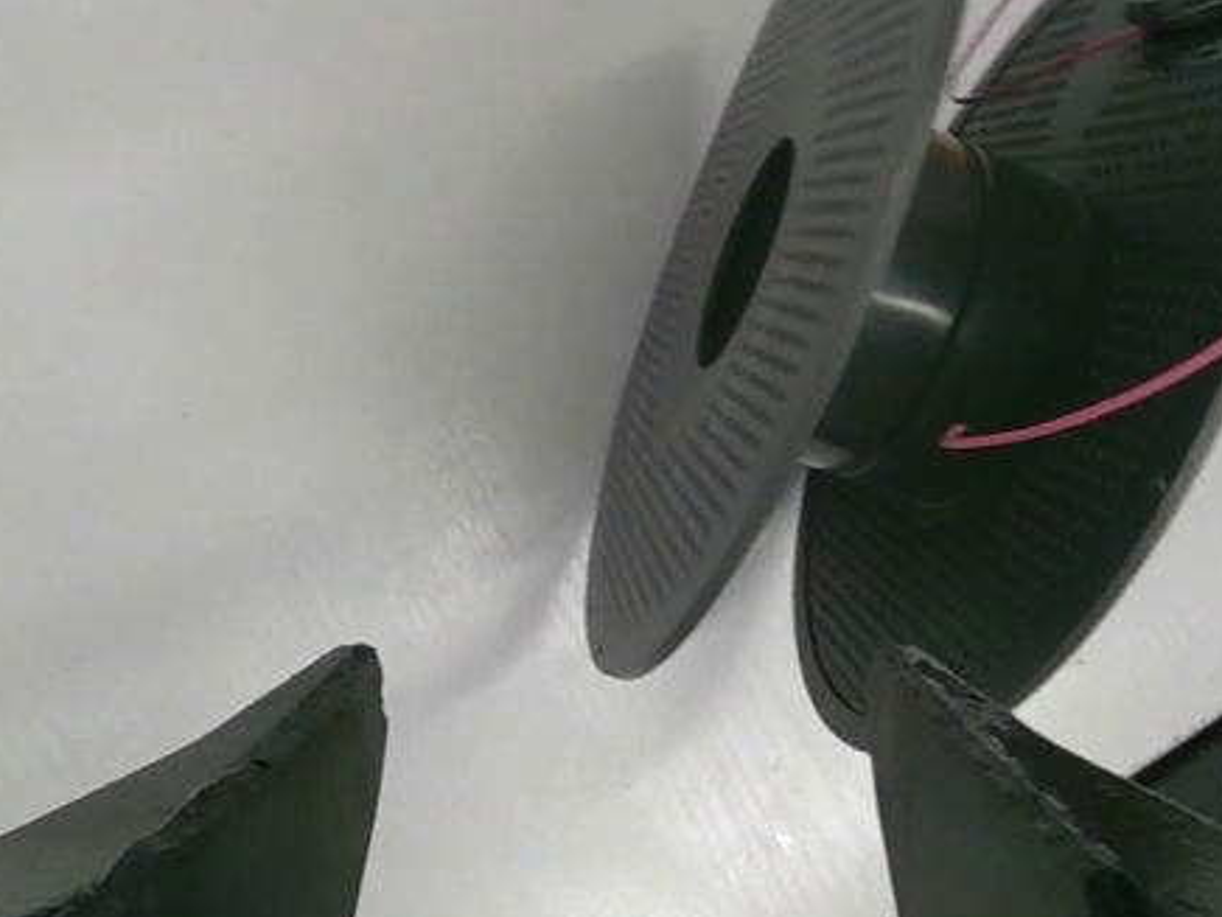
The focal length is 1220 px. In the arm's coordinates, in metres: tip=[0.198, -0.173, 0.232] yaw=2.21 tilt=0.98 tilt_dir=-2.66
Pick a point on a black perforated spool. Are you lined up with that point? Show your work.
Black perforated spool: at (982, 579)
Spot straight below the gripper: (476, 647)
Gap right in the image ≈ 0.083 m
Gap up in the image ≈ 0.016 m
Image right, in the arm's axes = (cos(yaw), sin(yaw)) = (cos(2.21), sin(2.21)) = (-0.597, 0.803)
Image up, in the arm's axes = (-sin(yaw), cos(yaw)) = (-0.803, -0.597)
Move = gap right · image right + gap up · image up = 0.083 · (-0.597, 0.803) + 0.016 · (-0.803, -0.597) = (-0.062, 0.057) m
Goal = tip + move = (0.198, -0.173) + (-0.062, 0.057) = (0.136, -0.116) m
Distance to move = √((-0.062)² + 0.057²) = 0.084 m
Lined up (within 0.02 m)? 0.084 ≥ 0.02, so no
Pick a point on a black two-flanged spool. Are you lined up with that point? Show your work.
Black two-flanged spool: at (931, 279)
Spot straight below the gripper: (476, 647)
Gap right in the image ≈ 0.071 m
Gap up in the image ≈ 0.072 m
Image right, in the arm's axes = (cos(yaw), sin(yaw)) = (cos(2.21), sin(2.21)) = (-0.597, 0.803)
Image up, in the arm's axes = (-sin(yaw), cos(yaw)) = (-0.803, -0.597)
Move = gap right · image right + gap up · image up = 0.071 · (-0.597, 0.803) + 0.072 · (-0.803, -0.597) = (-0.100, 0.014) m
Goal = tip + move = (0.198, -0.173) + (-0.100, 0.014) = (0.098, -0.159) m
Distance to move = √((-0.100)² + 0.014²) = 0.101 m
Lined up (within 0.02 m)? 0.101 ≥ 0.02, so no
